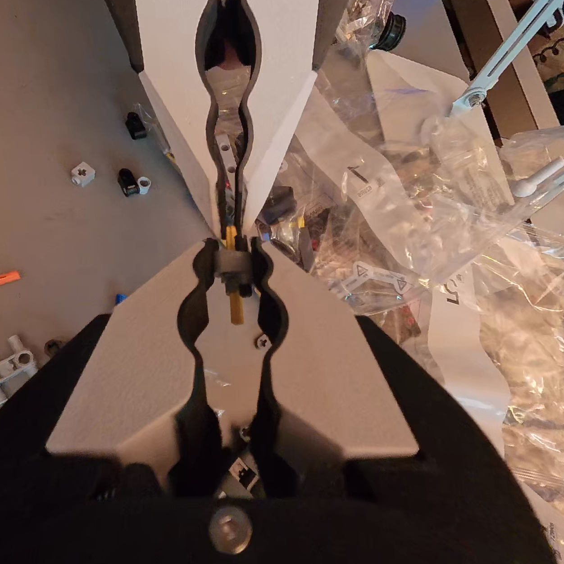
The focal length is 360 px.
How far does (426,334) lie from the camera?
0.259 m

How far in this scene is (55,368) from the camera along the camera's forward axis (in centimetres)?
7.2

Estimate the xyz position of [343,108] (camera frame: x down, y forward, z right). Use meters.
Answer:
(-0.146, 0.315, 0.048)

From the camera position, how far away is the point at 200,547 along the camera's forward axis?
0.153ft

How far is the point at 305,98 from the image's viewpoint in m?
0.131

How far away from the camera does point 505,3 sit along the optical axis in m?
0.598

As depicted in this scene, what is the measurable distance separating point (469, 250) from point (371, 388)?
0.215m

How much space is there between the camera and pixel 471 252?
259 mm

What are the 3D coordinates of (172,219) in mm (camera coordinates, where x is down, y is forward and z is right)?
(-38, 216, -70)

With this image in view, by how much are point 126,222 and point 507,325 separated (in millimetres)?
294

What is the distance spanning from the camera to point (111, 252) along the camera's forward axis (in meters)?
0.191

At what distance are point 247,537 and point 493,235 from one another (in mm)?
272

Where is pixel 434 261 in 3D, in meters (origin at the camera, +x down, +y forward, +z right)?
(-0.013, 0.249, 0.094)

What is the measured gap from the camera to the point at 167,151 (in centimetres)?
21.9

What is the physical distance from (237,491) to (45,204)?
17.7cm

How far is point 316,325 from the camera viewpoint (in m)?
0.093
